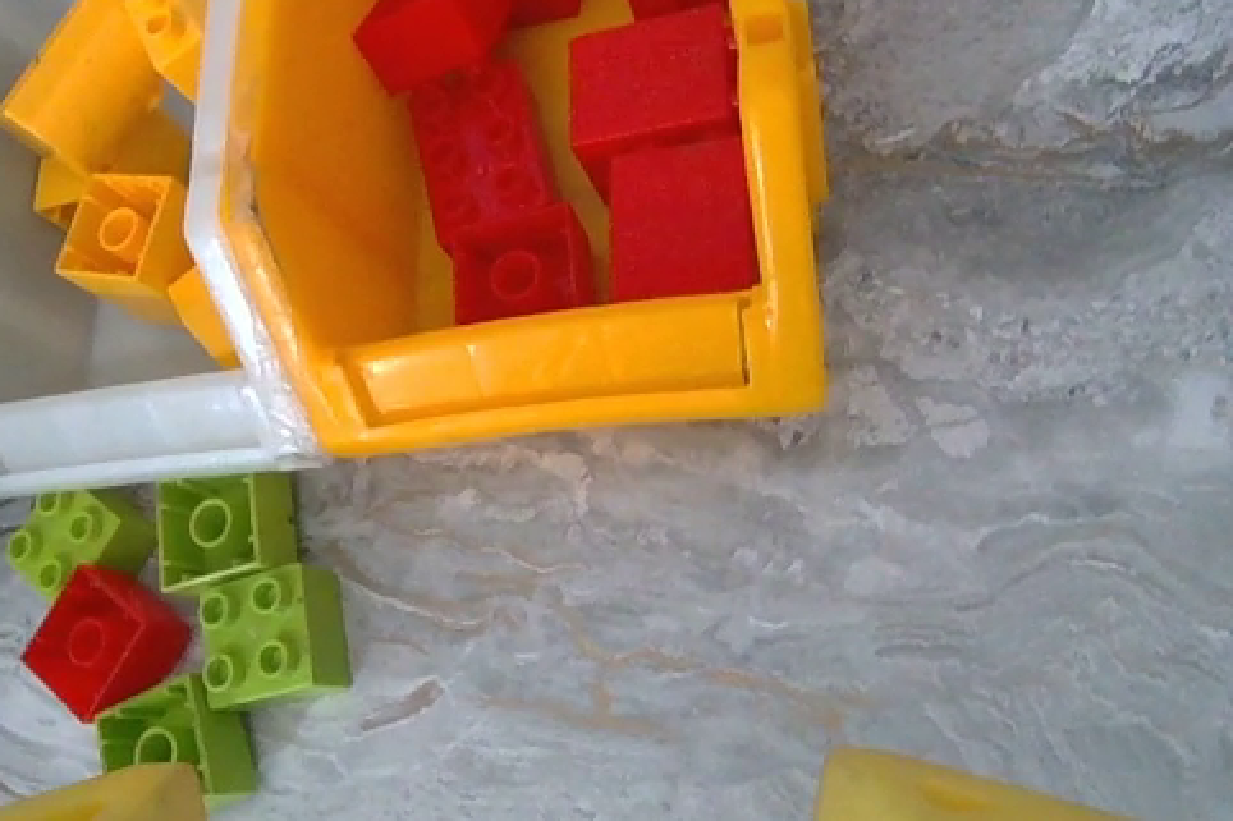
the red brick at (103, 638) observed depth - 27 cm
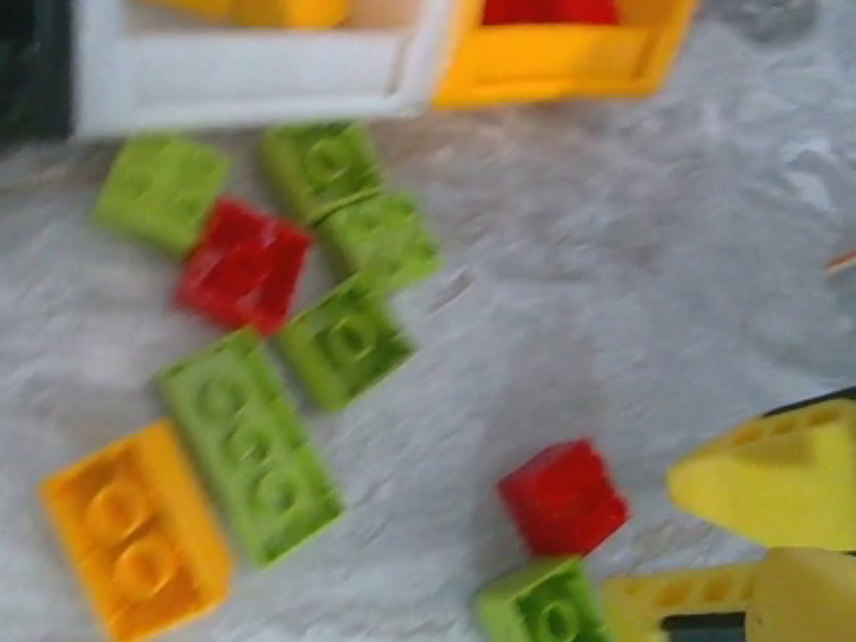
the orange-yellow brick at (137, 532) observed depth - 21 cm
